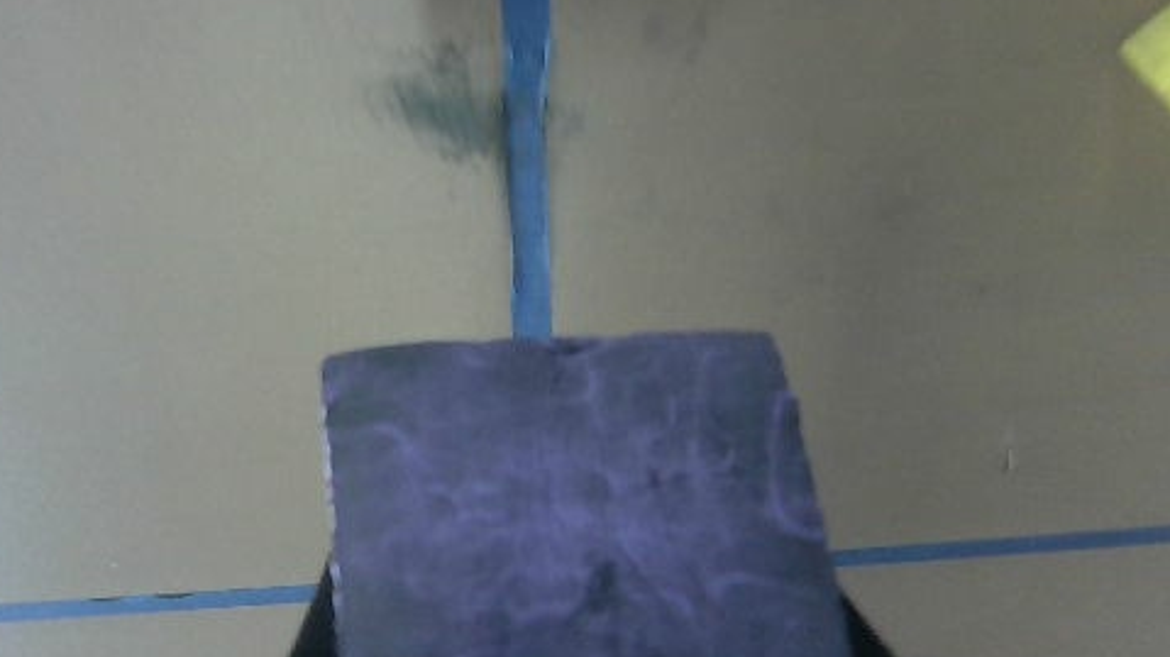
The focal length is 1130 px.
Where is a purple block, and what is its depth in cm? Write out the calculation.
Pixel: (582, 567)
Opposite edges: (335, 566), (823, 542)
Apparent size = sqrt((823 - 335)**2 + (566 - 542)**2) = 489 px
Actual size ~ 5.2 cm
Depth = focal length * actual size / apparent size = 1130 * 5.2 / 489 = 12.0 cm
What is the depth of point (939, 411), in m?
0.32
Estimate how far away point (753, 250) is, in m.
0.28
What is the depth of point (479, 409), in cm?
13.1
